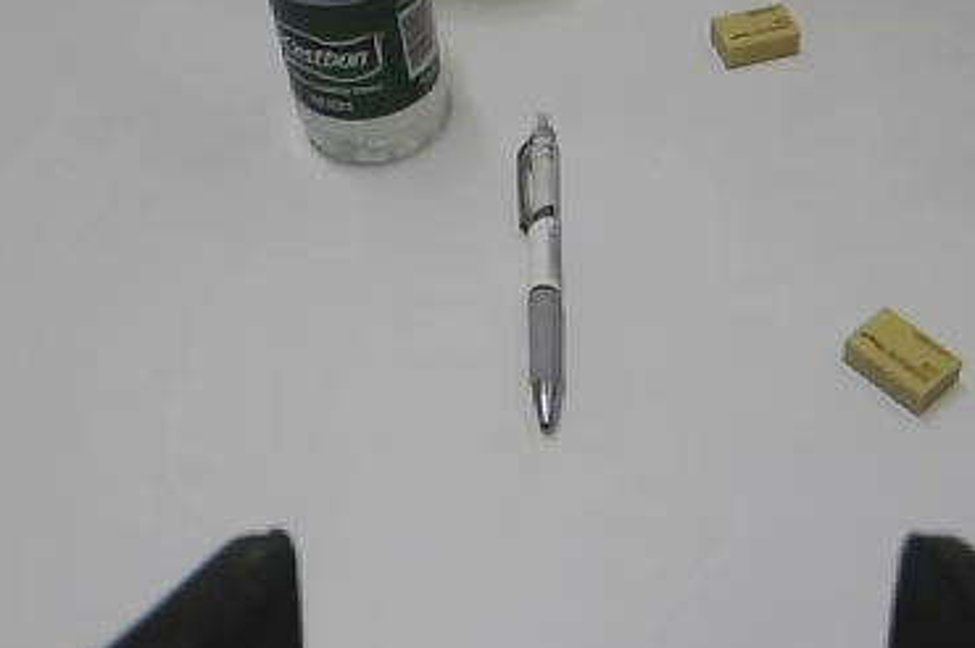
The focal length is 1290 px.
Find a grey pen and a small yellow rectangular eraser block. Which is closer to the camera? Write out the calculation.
Grey pen: at (541, 156), depth ≈ 49.4 cm
Small yellow rectangular eraser block: at (915, 367), depth ≈ 42.0 cm
Compare the depths: 42.0 < 49.4
Closer to the camera: small yellow rectangular eraser block
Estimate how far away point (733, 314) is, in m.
0.452
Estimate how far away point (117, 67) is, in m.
0.552
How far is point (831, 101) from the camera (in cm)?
52.2
